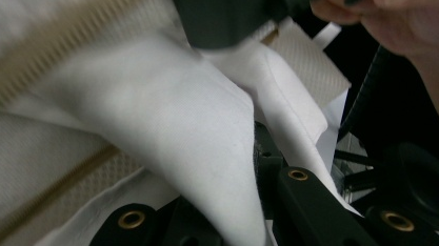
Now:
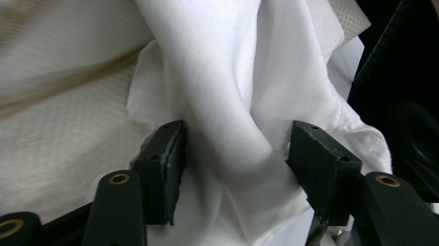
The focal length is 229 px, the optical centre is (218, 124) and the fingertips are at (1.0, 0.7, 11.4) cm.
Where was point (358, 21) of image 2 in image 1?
[336, 86]
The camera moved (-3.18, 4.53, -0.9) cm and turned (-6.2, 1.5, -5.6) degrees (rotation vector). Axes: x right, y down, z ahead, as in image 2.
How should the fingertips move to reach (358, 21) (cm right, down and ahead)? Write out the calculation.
Same point in image 1: (336, 86)
Lens distortion: small
Corrected for the turn = (336, 86) rotated by (6.2, -1.5, 5.6) degrees = (335, 72)
Shift in y = 72 - 21 = 51 px
Pixels from centre = 72 - 124 = -52 px
Depth = (focal length * move down - pixels from centre * move ahead) / shift = (229 * 4.53 - (-52) * (-0.9)) / 51 = (1037.37 - 46.8) / 51 = 990.57 / 51 = 19.4 cm
Right of the camera: about 12.0 cm
Down from the camera: about -8.9 cm
From the fingertips = (right, down, depth) - fingertips = (12.0, -8.9, 19.4) - (1.0, 0.7, 11.4) = (11.0, -9.6, 8.0) cm
Would the fingertips close on that exact spot? no
